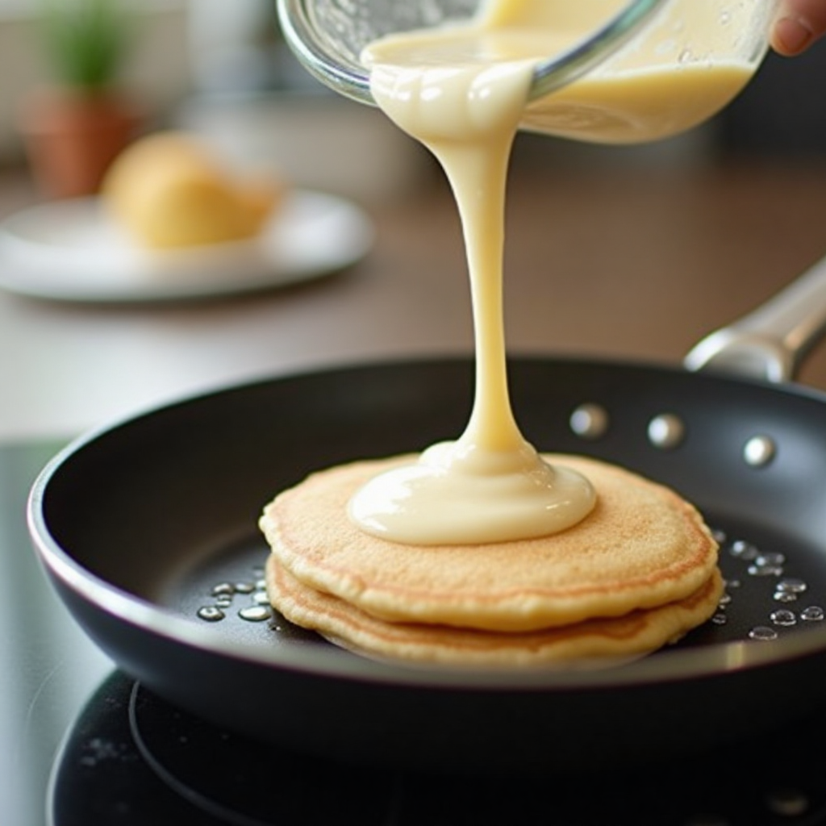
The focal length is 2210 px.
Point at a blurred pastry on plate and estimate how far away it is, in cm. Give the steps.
Pixel: (185, 195)
Edges: (105, 180), (275, 210)
Span in pixels = sqrt((275 - 105)^2 + (210 - 180)^2) = 173 px
Real span: about 9.3 cm
Depth = focal length * real span / span in pixels = 2210 * 9.3 / 173 = 118.8 cm
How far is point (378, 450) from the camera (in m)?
0.868
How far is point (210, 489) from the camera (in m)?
0.837
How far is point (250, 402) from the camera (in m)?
0.857
